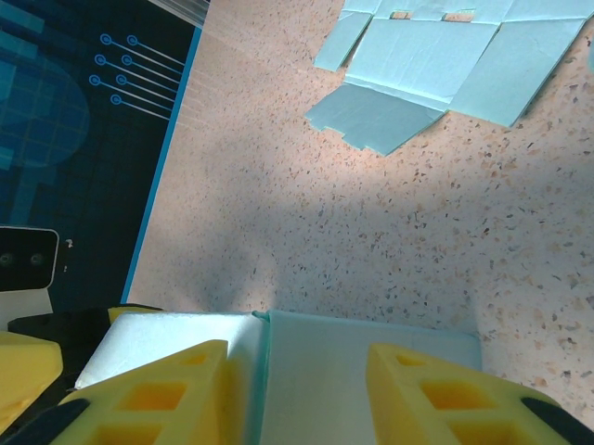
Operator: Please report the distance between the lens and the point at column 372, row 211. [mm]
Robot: 203
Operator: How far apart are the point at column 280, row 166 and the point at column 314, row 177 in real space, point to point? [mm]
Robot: 50
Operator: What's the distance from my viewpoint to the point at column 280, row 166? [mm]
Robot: 296
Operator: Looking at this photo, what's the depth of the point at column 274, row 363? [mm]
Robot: 86
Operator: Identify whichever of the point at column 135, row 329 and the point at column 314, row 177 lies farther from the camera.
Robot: point at column 314, row 177
